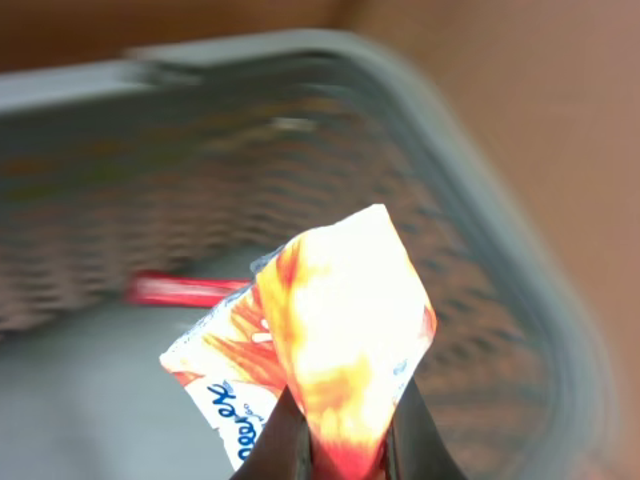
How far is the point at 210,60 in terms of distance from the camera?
0.236 meters

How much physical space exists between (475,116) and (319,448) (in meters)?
0.552

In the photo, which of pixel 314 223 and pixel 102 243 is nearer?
pixel 102 243

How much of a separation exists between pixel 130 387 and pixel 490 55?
51.4 cm

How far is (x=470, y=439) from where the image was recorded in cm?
27.5

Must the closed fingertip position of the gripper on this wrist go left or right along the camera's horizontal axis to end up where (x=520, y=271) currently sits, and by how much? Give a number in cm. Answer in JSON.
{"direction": "right", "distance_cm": 12.3}

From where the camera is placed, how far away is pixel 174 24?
37.4 cm

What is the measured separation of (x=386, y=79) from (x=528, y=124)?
29.5cm

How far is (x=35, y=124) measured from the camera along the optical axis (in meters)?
0.208

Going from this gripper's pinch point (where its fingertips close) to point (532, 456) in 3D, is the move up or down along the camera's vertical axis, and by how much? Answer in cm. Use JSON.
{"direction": "down", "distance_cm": 8.0}

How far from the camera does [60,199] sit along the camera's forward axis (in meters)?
0.263

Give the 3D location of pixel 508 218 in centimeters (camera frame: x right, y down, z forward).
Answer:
(12.3, -1.4, 27.4)

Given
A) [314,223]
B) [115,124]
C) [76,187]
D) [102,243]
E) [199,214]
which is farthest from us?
[314,223]

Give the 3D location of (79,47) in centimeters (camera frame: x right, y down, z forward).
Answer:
(-18.6, -15.0, 34.8)

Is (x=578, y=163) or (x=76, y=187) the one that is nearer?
(x=76, y=187)

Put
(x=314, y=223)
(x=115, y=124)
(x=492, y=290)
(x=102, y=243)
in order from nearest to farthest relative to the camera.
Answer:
(x=115, y=124) < (x=492, y=290) < (x=102, y=243) < (x=314, y=223)

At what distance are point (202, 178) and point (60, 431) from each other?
0.228 metres

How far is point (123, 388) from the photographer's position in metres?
0.378

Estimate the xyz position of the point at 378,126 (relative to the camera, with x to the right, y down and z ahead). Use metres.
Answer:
(0.041, -0.080, 0.303)

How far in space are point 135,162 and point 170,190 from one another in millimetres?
49

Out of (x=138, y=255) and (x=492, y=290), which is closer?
(x=492, y=290)

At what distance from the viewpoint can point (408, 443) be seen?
62mm

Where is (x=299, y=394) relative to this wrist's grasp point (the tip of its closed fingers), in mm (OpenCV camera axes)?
(-9, -10, -26)

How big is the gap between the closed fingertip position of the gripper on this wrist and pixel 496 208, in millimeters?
217

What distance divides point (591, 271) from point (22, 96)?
55.4cm

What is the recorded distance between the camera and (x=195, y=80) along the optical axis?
0.782 ft

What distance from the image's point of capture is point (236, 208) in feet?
1.317
